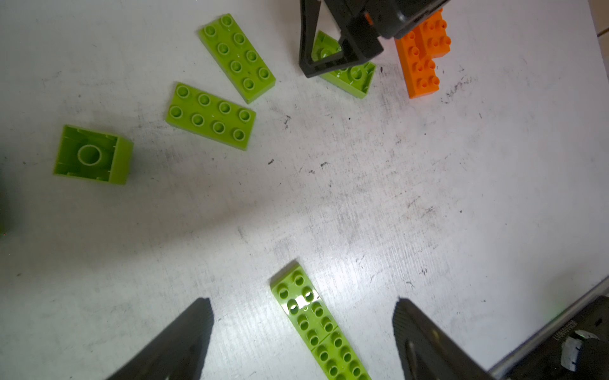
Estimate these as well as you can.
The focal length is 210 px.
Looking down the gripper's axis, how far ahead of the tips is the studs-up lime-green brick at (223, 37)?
0.147 m forward.
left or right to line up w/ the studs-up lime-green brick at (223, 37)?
It's left for the studs-up lime-green brick at (223, 37).
